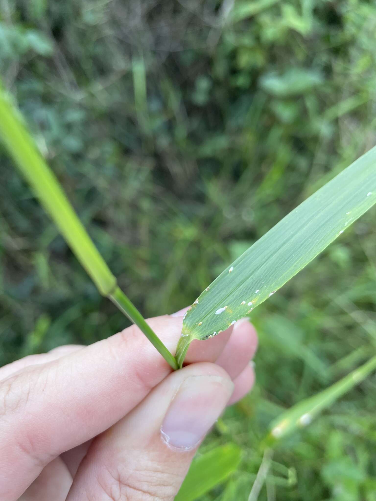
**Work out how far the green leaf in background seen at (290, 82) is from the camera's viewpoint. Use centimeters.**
approximately 31.3 centimeters

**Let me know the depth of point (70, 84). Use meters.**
approximately 0.323 meters

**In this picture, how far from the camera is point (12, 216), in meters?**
approximately 0.334 meters

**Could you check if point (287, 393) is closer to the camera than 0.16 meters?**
no

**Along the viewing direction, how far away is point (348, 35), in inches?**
approximately 12.0 inches

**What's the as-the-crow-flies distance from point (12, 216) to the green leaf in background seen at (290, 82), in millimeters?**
approximately 250 millimeters

